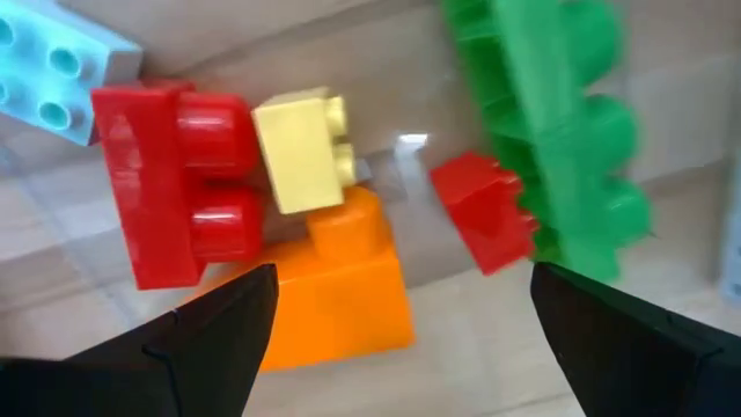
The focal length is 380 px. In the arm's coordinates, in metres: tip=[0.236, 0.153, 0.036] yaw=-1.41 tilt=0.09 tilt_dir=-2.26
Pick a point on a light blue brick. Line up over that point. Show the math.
Light blue brick: pixel (65, 57)
Going straight down, the gripper lands at: (399, 240)
Gap right in the picture: about -0.096 m
Gap up in the picture: about 0.059 m
Picture right, in the arm's axes = (cos(yaw), sin(yaw)) = (cos(-1.41), sin(-1.41)) = (0.160, -0.987)
Picture up, in the arm's axes = (-sin(yaw), cos(yaw)) = (0.987, 0.160)
Move = gap right * picture right + gap up * picture up = -0.096 * (0.160, -0.987) + 0.059 * (0.987, 0.160) = (0.043, 0.104) m
New position = tip + move = (0.236, 0.153) + (0.043, 0.104) = (0.279, 0.257) m
Distance to move = sqrt(0.043^2 + 0.104^2) = 0.113 m
Lined up already (within 0.02 m)? 0.113 >= 0.02, so no
